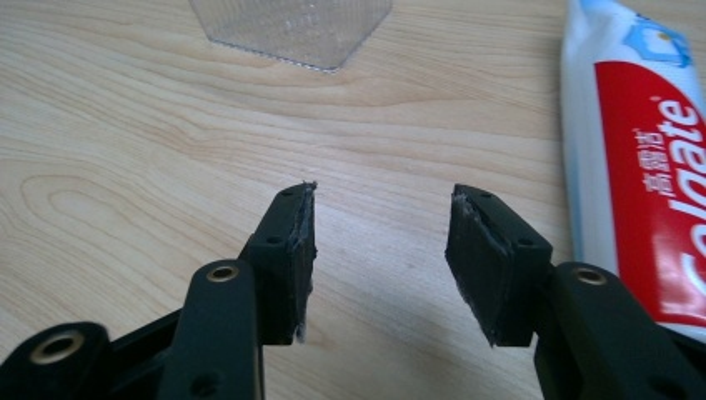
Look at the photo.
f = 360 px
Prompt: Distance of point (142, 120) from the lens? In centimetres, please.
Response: around 19.6 cm

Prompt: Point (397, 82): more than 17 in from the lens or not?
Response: nope

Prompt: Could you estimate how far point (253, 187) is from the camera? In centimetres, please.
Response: around 16.3 cm

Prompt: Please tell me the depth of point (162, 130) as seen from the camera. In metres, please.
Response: around 0.190 m

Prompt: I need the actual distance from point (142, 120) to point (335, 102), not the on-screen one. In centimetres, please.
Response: around 10.6 cm

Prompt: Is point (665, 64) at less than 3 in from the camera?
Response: nope

